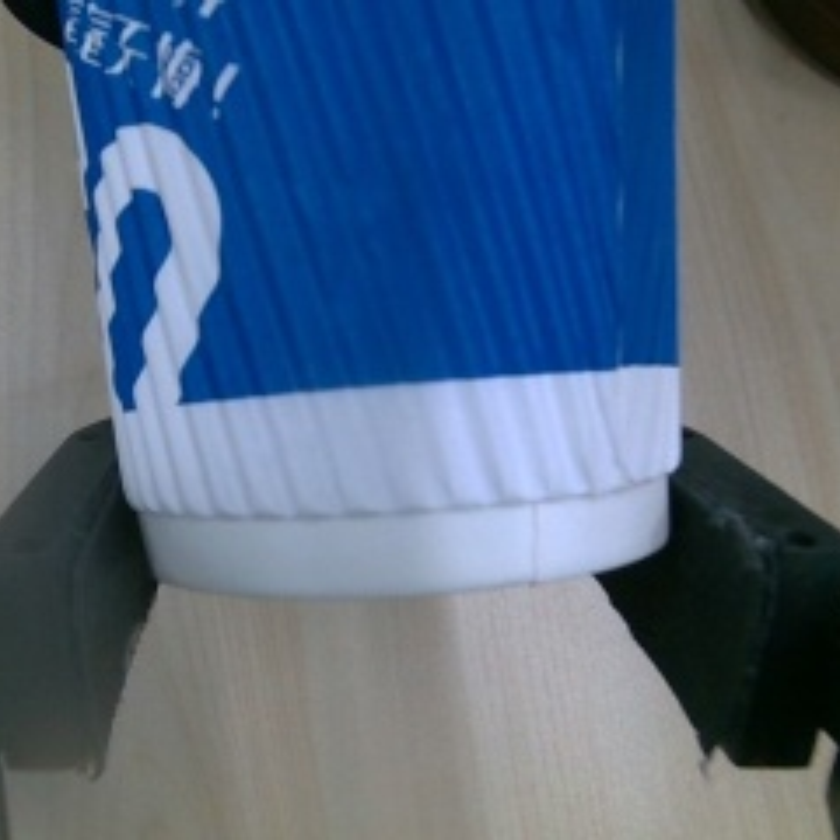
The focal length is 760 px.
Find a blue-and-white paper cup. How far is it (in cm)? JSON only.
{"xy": [379, 169], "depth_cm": 5.8}
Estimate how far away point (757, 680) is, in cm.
6.9
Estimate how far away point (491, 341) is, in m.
0.061
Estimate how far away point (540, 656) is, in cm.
15.8
